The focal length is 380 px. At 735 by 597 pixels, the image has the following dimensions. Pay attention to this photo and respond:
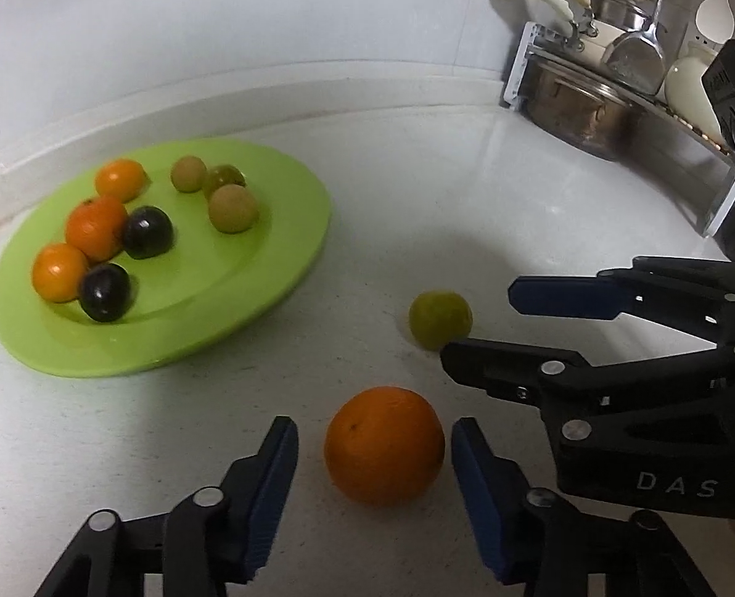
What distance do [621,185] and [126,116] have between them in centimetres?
58.3

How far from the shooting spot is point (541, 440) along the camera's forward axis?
14.7 centimetres

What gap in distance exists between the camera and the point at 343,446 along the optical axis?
0.102m

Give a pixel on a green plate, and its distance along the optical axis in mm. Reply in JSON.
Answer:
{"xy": [280, 256], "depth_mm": 185}

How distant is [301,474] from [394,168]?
25.8cm

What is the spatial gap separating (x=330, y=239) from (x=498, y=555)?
0.193 meters

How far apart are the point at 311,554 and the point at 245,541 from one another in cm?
5.9

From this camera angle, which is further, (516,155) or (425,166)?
(516,155)

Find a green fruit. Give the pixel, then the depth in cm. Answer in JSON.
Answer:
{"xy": [439, 319], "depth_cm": 16.4}

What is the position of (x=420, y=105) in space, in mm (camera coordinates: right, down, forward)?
(70, -264, 466)

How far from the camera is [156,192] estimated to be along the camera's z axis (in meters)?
0.235

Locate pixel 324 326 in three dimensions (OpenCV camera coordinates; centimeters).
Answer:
(-2.0, 1.3, 17.7)

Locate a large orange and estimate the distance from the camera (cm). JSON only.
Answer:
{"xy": [385, 444], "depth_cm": 9.9}

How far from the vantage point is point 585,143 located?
47.9 centimetres

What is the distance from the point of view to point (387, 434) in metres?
0.101

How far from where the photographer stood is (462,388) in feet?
0.532

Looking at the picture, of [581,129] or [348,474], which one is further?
[581,129]

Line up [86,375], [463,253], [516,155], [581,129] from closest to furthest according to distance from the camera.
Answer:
[86,375] → [463,253] → [516,155] → [581,129]

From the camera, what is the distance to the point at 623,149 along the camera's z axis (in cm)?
48.4

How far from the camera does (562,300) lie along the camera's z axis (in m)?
0.150
